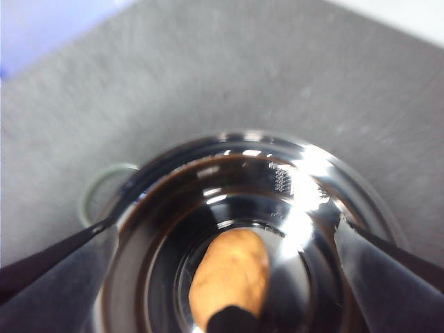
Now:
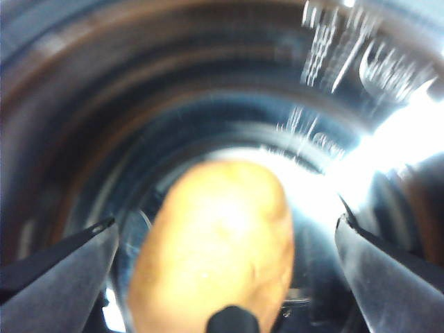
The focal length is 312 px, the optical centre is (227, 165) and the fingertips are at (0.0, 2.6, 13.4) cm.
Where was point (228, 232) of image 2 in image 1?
[234, 260]
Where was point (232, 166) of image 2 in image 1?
[238, 231]
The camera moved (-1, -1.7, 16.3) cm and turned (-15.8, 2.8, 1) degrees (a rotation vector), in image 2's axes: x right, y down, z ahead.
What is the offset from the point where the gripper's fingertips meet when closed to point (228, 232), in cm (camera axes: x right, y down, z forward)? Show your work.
Match in image 1: (234, 260)
Lens distortion: small
Without the rotation = (234, 260) rotated by (15.8, -2.8, -1) degrees = (220, 171)
Disparity in y = 171 - 232 = -61 px
Pixels from centre = 171 - 165 = 6 px
Depth = (focal length * move down - pixels from centre * move ahead) / disparity = (312 * (-1.7) - 6 * 16.3) / (-61) = (-530.4 - 97.8) / (-61) = -628.2 / (-61) = 10.3 cm
Right of the camera = (x - centre x) * depth / focal length = (228 - 227) * 10.3 / 312 = 0.0 cm
Down from the camera = (y - centre y) * depth / focal length = (232 - 165) * 10.3 / 312 = 2.2 cm
From the fingertips = (right, down, depth) - fingertips = (0.0, 2.2, 10.3) - (0.0, 2.6, 13.4) = (0.0, -0.4, -3.1) cm
Between the fingers? maybe
